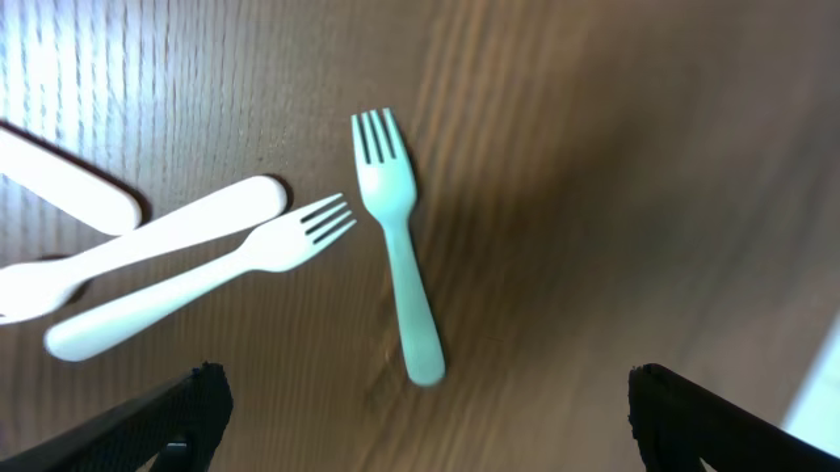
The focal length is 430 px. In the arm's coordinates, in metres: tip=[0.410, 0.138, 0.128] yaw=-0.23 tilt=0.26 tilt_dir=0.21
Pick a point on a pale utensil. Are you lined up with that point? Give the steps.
Pale utensil: at (383, 165)
Where the gripper would land: (360, 213)
Error right in the picture ≈ 0.013 m
Error up in the picture ≈ 0.026 m
Picture right, in the arm's axes = (cos(yaw), sin(yaw)) = (cos(-0.23), sin(-0.23)) = (0.974, -0.228)
Picture up, in the arm's axes = (-sin(yaw), cos(yaw)) = (0.228, 0.974)
Move = error right × picture right + error up × picture up = 0.013 × (0.974, -0.228) + 0.026 × (0.228, 0.974) = (0.019, 0.022) m
New position = tip + move = (0.410, 0.138) + (0.019, 0.022) = (0.429, 0.160) m
Distance to move = √(0.019² + 0.022²) = 0.029 m
Lined up (within 0.02 m)? 0.029 ≥ 0.02, so no
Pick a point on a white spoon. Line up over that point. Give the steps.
White spoon: at (85, 196)
Where the gripper would land: (360, 213)
Error right in the picture ≈ -0.123 m
Error up in the picture ≈ 0.015 m
Picture right, in the arm's axes = (cos(yaw), sin(yaw)) = (cos(-0.23), sin(-0.23)) = (0.974, -0.228)
Picture up, in the arm's axes = (-sin(yaw), cos(yaw)) = (0.228, 0.974)
Move = error right × picture right + error up × picture up = -0.123 × (0.974, -0.228) + 0.015 × (0.228, 0.974) = (-0.116, 0.043) m
New position = tip + move = (0.410, 0.138) + (-0.116, 0.043) = (0.294, 0.181) m
Distance to move = √((-0.116)² + 0.043²) = 0.124 m
Already lined up (within 0.02 m)? 0.124 ≥ 0.02, so no
